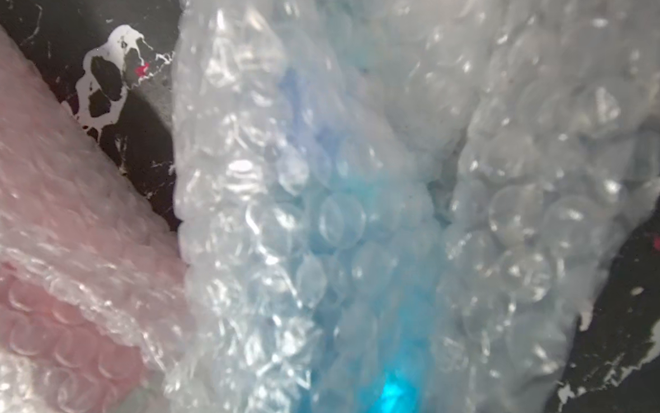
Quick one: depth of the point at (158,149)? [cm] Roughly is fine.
~14 centimetres.
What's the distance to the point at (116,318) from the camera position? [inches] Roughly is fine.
~4 inches.
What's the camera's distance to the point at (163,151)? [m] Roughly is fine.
~0.14 metres.
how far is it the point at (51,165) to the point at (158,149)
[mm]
~33 millimetres.
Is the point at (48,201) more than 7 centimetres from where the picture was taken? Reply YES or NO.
YES.
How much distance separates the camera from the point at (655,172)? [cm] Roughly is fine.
~11 centimetres.
